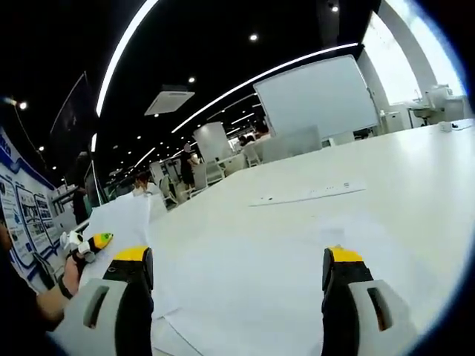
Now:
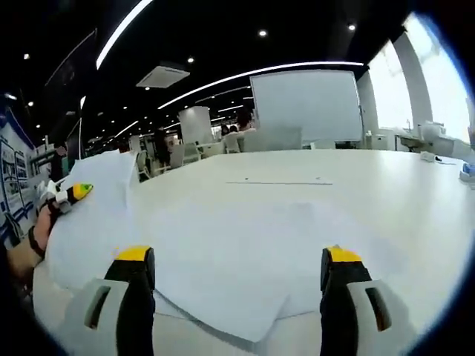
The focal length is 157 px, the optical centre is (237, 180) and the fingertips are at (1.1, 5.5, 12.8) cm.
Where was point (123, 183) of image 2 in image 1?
[141, 228]
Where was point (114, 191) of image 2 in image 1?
[133, 237]
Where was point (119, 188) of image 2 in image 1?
[138, 233]
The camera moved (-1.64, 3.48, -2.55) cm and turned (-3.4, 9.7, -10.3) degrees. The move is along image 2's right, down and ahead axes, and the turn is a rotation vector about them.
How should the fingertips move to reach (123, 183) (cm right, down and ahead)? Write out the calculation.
Match in image 1: (141, 228)
Lens distortion: too large to triangulate
Estimated depth: about 24.3 cm
Right of the camera: about -21.9 cm
Down from the camera: about 0.6 cm
Offset = (right, down, depth) - fingertips = (-21.9, 0.6, 24.3) - (1.1, 5.5, 12.8) = (-23.0, -4.9, 11.5) cm
Between the fingers? no
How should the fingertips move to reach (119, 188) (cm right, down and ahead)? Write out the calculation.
Match in image 1: (138, 233)
Lens distortion: too large to triangulate
Estimated depth: about 23.4 cm
Right of the camera: about -22.2 cm
Down from the camera: about 1.6 cm
Offset = (right, down, depth) - fingertips = (-22.2, 1.6, 23.4) - (1.1, 5.5, 12.8) = (-23.3, -3.9, 10.6) cm
Between the fingers? no
